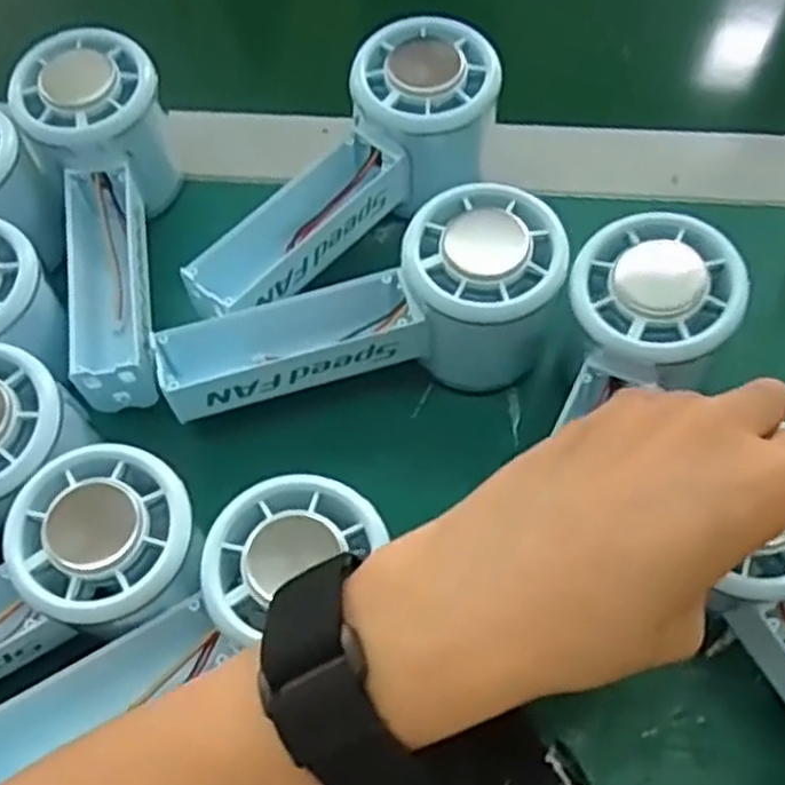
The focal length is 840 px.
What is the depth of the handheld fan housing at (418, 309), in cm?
31.5
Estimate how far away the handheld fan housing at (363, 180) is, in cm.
32.6
